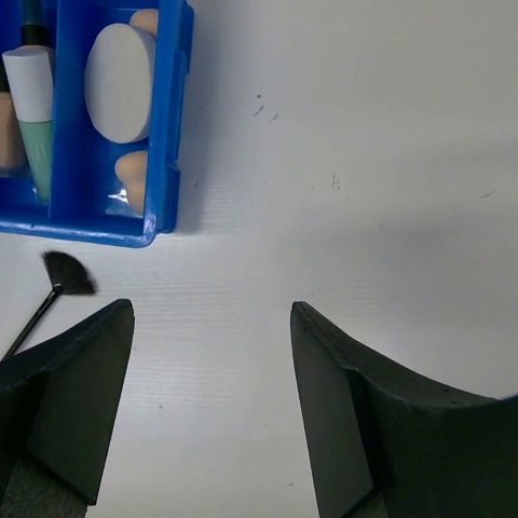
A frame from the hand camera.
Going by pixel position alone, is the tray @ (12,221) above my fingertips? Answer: Yes
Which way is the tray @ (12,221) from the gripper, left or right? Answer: Left
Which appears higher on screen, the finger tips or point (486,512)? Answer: The finger tips
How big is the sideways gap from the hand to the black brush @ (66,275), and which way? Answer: Left by 0.143 metres
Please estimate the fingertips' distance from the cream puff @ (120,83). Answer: 0.240 metres
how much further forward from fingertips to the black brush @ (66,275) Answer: 0.154 metres
